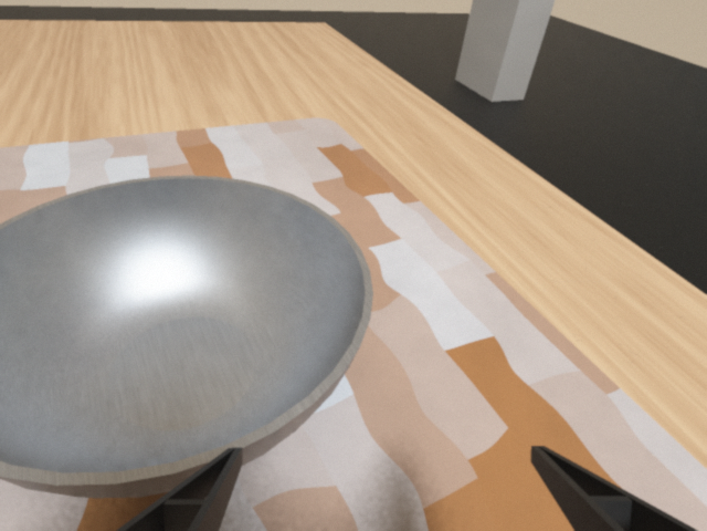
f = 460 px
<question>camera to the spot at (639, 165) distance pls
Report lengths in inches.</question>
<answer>Around 88.1 in.</answer>
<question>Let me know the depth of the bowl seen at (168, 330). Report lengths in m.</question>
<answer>0.215 m, roughly.</answer>
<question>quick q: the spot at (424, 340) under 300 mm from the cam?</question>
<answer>yes</answer>
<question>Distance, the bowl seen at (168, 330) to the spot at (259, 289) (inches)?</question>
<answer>It comes to 1.8 in.</answer>
